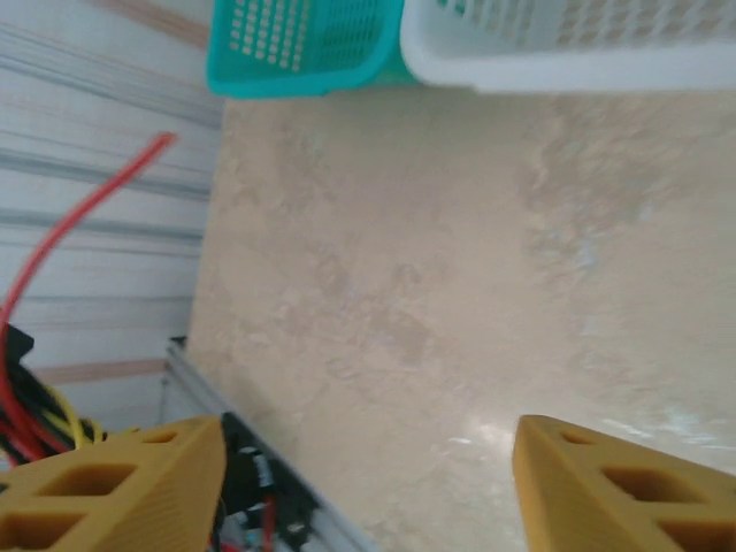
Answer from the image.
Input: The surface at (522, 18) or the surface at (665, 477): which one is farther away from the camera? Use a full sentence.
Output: Ranking the surface at (522, 18) and the surface at (665, 477) by depth, the farther comes out as the surface at (522, 18).
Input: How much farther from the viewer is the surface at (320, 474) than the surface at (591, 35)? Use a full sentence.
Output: The camera's distance to the surface at (320, 474) is greater than its distance to the surface at (591, 35) by 19 cm.
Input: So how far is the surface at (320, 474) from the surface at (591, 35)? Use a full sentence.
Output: The distance of the surface at (320, 474) from the surface at (591, 35) is about 45 cm.
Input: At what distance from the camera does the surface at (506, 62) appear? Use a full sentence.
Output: The surface at (506, 62) lies at roughly 22 cm from the camera.
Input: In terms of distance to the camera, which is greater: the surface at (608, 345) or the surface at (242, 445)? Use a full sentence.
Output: Comparing how far the surface at (608, 345) and the surface at (242, 445) are from the camera, the farther is the surface at (242, 445).
